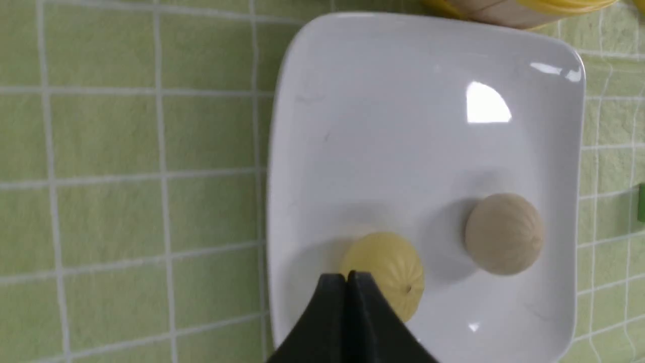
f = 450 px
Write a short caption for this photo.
Two rounded objects in a pale tray, seen from above.
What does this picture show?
A white tray holding a yellow rounded object and a beige rounded object sits on a green surface with a pale grid pattern, with a dark gripper tip at the bottom edge.
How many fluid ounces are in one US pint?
16 fluid ounces
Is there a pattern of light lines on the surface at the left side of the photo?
Yes, light lines cross the surface there.
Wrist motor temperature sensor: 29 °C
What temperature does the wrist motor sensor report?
29 °C
How far off is the beige bun near 504,233 from whoever took this picture? Roughly is fine. Write numbers in words.
two hundred eighty-two millimetres
